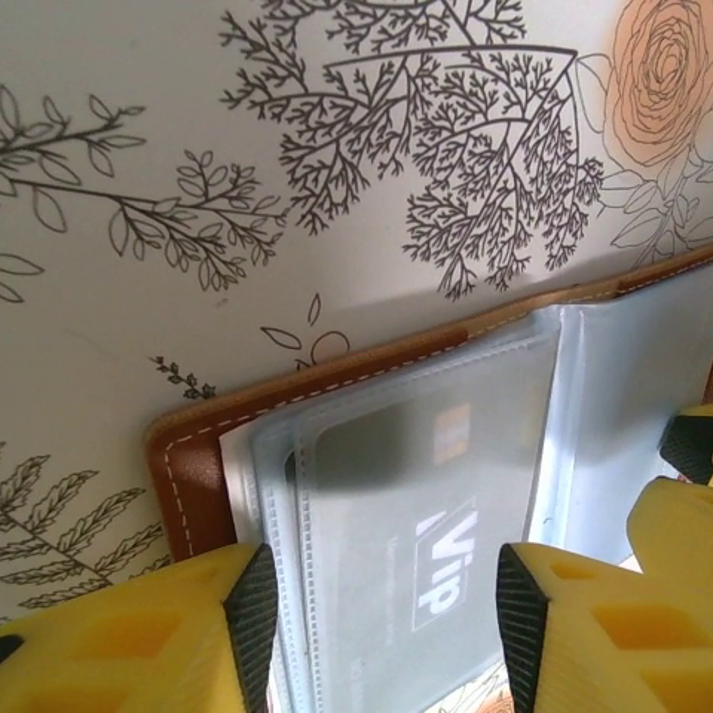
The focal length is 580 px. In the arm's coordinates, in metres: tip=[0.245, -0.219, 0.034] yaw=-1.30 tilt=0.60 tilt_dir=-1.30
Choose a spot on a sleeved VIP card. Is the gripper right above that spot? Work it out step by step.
Sleeved VIP card: at (416, 505)
Where the gripper would land: (354, 534)
Gap right in the picture ≈ 0.014 m
Gap up in the picture ≈ 0.000 m
Picture right, in the arm's axes = (cos(yaw), sin(yaw)) = (cos(-1.30), sin(-1.30)) = (0.267, -0.964)
Picture up, in the arm's axes = (-sin(yaw), cos(yaw)) = (0.964, 0.267)
Move = gap right × picture right + gap up × picture up = 0.014 × (0.267, -0.964) + 0.000 × (0.964, 0.267) = (0.004, -0.013) m
Goal = tip + move = (0.245, -0.219) + (0.004, -0.013) = (0.249, -0.232) m
Length of the move = √(0.004² + (-0.013)²) = 0.014 m
Lined up (within 0.02 m)? 0.014 < 0.02, so yes
